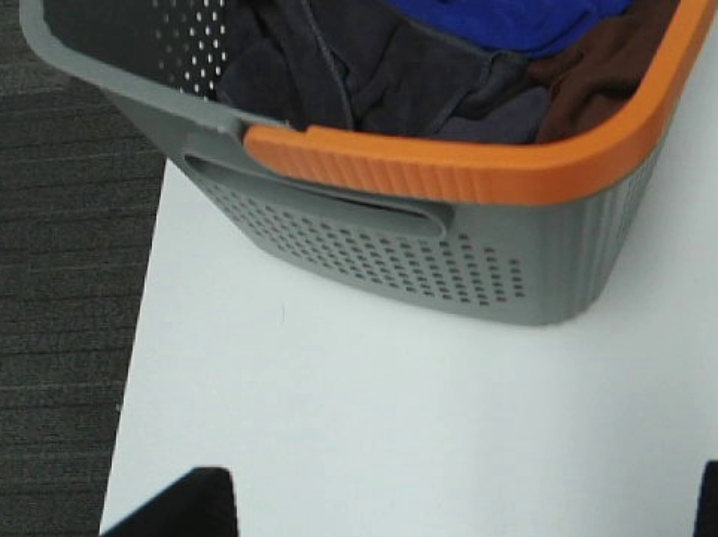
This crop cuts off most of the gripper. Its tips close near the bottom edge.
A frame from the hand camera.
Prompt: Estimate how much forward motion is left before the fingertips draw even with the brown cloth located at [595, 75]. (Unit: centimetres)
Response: roughly 28.9 cm

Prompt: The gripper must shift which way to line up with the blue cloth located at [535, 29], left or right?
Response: right

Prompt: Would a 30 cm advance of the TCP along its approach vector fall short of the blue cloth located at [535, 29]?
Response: yes

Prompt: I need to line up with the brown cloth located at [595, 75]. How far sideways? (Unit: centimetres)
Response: right: 7.0 cm

